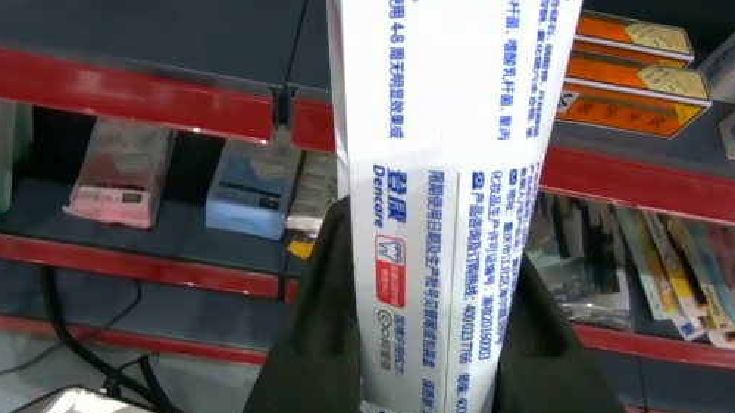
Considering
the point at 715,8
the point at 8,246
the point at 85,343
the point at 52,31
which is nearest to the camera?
the point at 52,31

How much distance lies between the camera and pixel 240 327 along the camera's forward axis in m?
1.064

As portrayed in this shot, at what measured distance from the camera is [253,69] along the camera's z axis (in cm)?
37.2

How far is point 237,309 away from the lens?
107.6 cm

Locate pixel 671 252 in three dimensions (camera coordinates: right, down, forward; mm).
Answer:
(509, 77, 808)

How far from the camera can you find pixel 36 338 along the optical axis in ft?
3.519

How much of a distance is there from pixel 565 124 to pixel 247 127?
25.1cm

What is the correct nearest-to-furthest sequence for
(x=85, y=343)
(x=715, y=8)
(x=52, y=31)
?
(x=52, y=31) < (x=715, y=8) < (x=85, y=343)

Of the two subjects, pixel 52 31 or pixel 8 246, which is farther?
pixel 8 246

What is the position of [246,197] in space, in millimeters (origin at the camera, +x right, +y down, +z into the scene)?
(-187, -13, 736)

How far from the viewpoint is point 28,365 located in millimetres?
1053

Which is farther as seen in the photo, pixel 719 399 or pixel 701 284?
pixel 719 399

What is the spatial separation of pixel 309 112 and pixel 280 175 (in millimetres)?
411

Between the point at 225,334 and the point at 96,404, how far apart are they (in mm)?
274

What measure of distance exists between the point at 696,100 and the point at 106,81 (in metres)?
0.441

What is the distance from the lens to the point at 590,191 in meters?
0.394

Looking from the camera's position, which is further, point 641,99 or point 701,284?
point 701,284

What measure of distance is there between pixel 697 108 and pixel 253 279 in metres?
0.598

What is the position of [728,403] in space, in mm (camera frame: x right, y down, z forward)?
(844, 462, 1107)

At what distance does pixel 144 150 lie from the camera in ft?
2.492

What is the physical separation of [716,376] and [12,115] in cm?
151.9

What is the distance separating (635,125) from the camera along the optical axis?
38.8cm

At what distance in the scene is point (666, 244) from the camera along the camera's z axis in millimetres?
813
